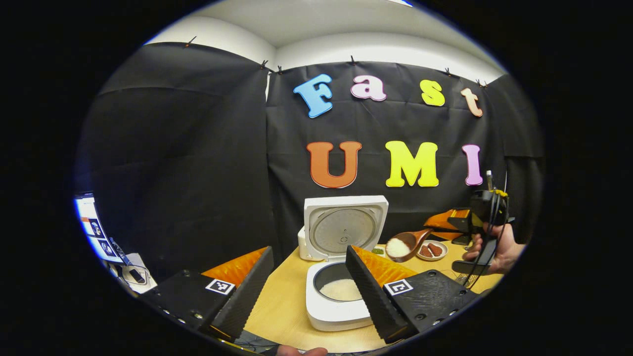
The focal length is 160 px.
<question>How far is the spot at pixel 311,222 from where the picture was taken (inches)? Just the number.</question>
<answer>16.0</answer>
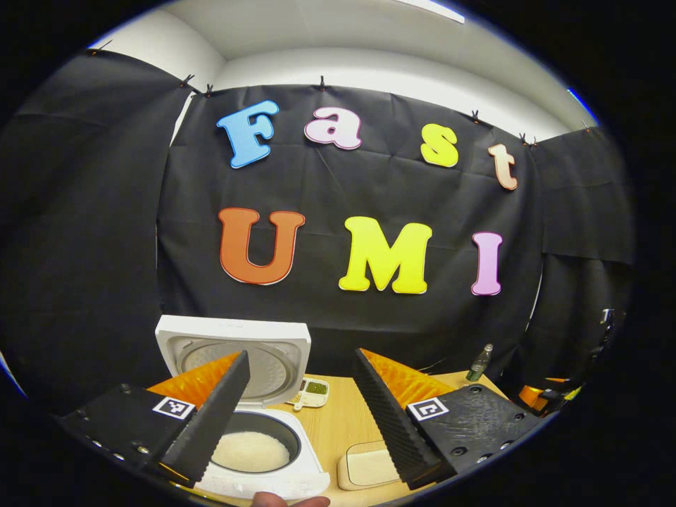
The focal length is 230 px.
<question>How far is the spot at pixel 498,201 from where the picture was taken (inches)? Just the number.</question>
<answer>30.0</answer>
